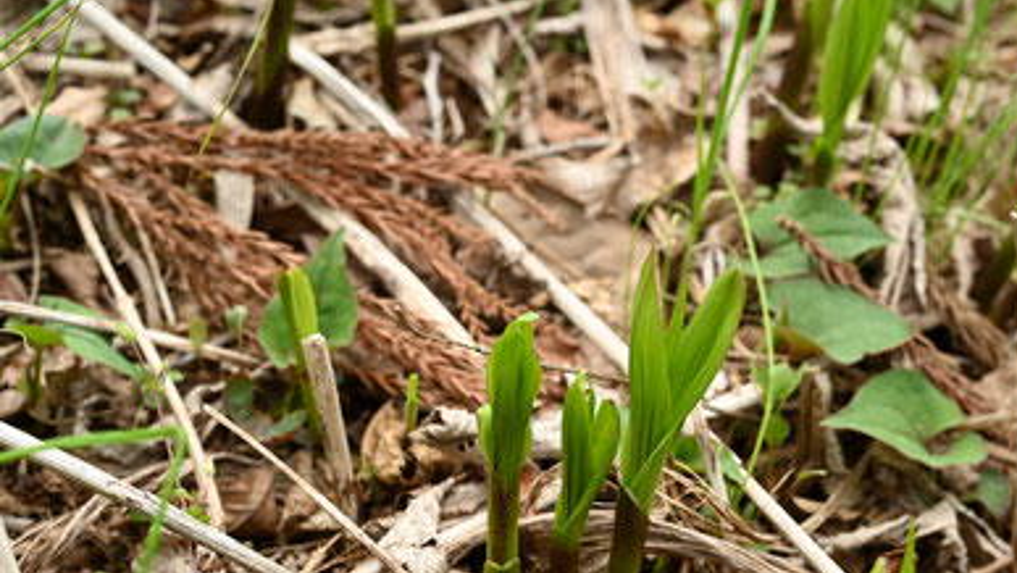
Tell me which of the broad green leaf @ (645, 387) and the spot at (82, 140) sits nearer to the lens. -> The broad green leaf @ (645, 387) is closest.
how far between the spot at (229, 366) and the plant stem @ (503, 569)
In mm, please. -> Best guess: 193 mm.
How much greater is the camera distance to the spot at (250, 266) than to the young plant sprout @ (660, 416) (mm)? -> 186 mm more distance.
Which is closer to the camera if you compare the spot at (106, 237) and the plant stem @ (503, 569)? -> Going with the plant stem @ (503, 569).
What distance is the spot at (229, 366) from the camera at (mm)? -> 700 mm, roughly.
